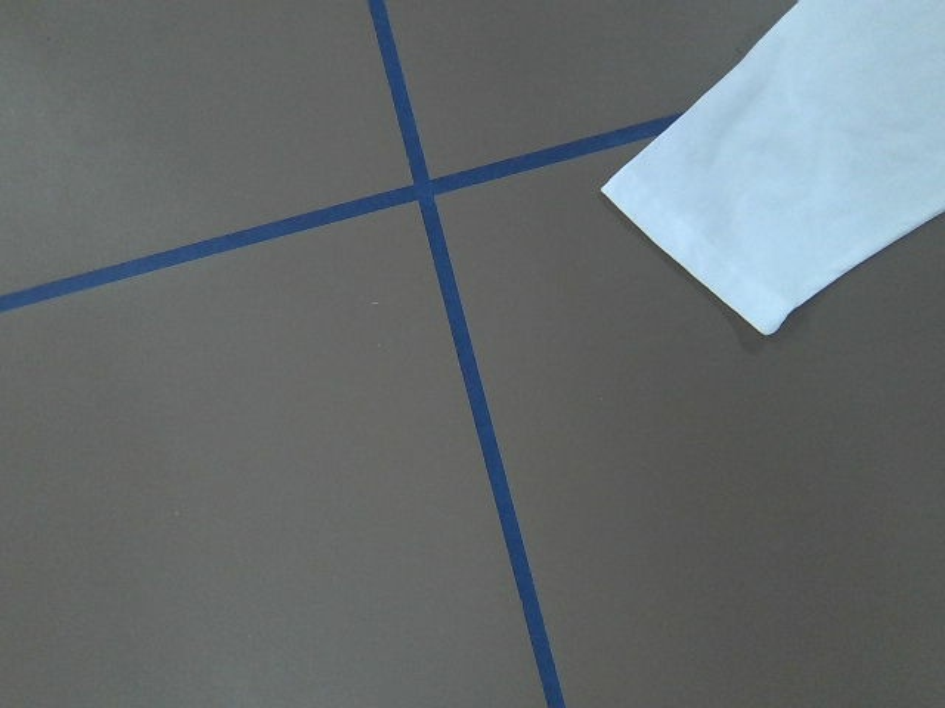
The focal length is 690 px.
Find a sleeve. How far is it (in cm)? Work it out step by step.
Position in the image: (805, 162)
Edge pixels: (741, 62), (903, 233)
Span in the image = sqrt((903 - 741)^2 + (233 - 62)^2) = 236 px
Actual span: about 13.9 cm
Depth = focal length * actual span / span in the image = 690 * 13.9 / 236 = 40.6 cm
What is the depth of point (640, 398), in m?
0.403
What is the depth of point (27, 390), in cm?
42.1
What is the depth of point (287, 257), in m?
0.418
